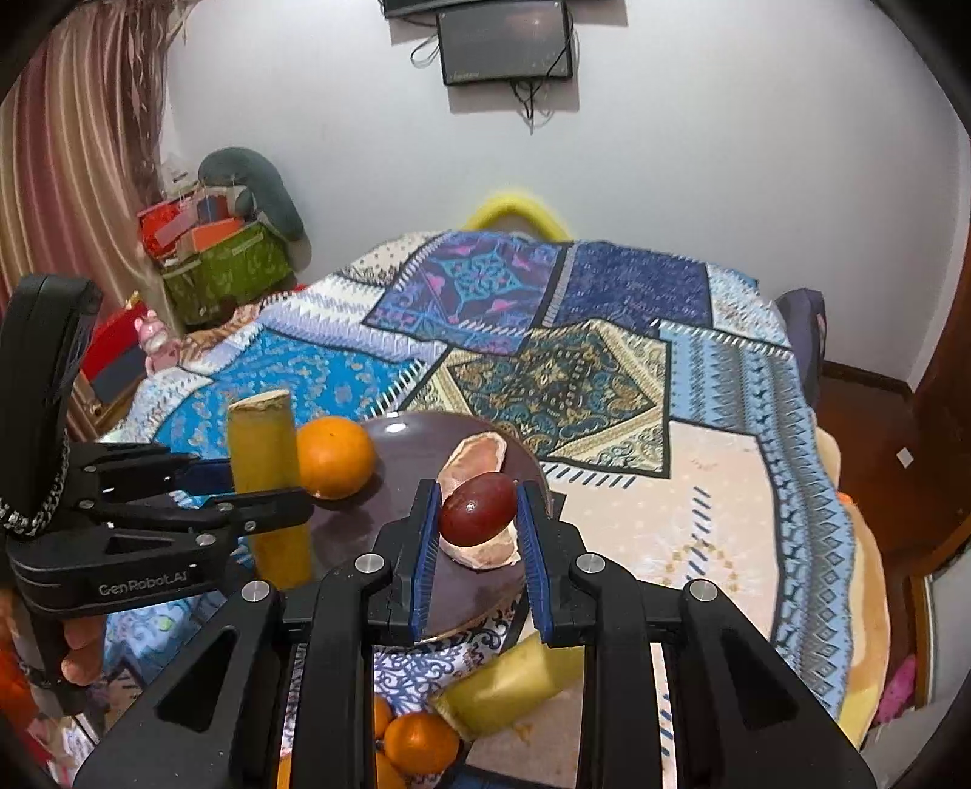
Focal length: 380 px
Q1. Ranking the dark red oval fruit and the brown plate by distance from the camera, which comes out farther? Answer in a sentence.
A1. I think the brown plate.

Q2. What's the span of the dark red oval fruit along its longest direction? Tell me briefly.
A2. 0.029 meters, roughly.

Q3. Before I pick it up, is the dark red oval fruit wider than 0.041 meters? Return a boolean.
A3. false

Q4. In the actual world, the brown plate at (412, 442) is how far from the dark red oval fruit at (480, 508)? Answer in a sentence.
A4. They're about 0.186 meters apart.

